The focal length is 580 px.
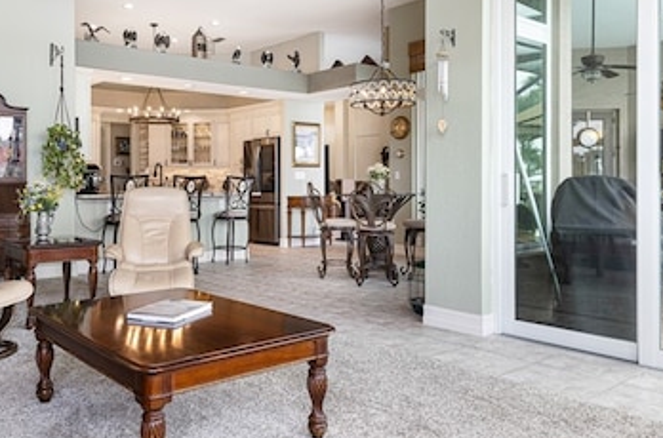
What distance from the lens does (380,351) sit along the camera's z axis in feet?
12.3

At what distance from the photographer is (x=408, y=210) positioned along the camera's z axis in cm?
913

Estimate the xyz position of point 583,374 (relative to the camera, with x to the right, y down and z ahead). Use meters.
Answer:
(1.36, 0.85, 3.43)

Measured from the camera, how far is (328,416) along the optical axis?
2.68 metres

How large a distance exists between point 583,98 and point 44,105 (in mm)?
5118

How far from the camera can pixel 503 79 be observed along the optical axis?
420cm

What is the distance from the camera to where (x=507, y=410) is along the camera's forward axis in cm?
284

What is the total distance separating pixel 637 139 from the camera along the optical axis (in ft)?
11.8

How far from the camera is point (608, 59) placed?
3771mm

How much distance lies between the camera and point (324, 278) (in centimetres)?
657

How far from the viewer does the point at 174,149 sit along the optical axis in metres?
12.4

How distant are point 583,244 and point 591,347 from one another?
64cm

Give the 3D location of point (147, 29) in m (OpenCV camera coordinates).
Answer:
(-3.18, -3.27, 9.63)

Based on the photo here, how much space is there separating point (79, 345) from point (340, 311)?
286 cm

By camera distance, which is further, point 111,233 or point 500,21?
point 111,233

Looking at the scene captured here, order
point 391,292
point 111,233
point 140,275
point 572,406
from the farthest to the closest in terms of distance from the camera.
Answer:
point 111,233
point 391,292
point 140,275
point 572,406

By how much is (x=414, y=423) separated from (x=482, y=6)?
112 inches

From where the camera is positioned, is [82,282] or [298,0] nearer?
[82,282]

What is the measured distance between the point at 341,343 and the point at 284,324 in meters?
1.44

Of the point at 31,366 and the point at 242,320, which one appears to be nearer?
the point at 242,320

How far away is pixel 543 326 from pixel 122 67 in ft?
19.1

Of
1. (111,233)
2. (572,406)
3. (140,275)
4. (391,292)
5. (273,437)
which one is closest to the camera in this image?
(273,437)

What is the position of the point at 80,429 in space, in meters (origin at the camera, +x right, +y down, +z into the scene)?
(-1.07, 0.90, 2.41)
